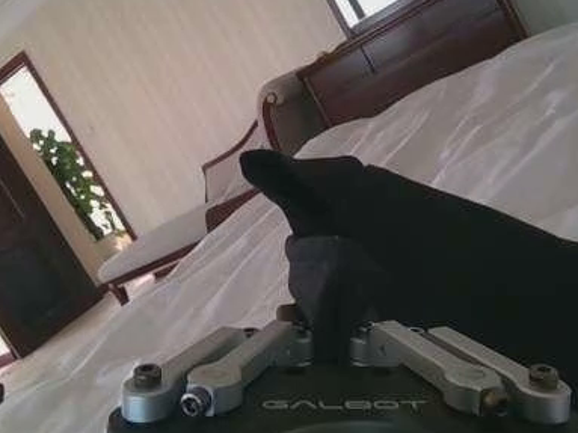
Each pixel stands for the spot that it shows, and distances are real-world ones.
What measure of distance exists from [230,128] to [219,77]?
13.72 inches

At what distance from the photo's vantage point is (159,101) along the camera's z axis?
4.057 m

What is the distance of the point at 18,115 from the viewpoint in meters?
4.635

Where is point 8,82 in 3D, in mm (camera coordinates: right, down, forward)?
(-2169, -1041, 4514)

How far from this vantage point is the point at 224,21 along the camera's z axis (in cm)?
368.3

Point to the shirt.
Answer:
(453, 251)

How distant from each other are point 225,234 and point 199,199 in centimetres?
316.7

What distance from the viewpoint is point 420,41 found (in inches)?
114.63

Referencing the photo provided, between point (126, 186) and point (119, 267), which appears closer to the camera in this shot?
point (119, 267)

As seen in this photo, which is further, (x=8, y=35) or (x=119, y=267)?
(x=8, y=35)

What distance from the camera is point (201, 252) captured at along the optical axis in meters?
1.057

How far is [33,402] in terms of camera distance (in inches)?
26.76

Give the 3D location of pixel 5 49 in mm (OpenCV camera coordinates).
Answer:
(-2119, -1254, 4344)

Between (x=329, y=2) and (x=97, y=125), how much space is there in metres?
1.985

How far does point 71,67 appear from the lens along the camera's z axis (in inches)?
165.05

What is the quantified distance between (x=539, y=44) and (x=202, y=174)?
3.070 m

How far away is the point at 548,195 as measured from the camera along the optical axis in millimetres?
517

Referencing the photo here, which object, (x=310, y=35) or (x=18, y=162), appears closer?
(x=310, y=35)
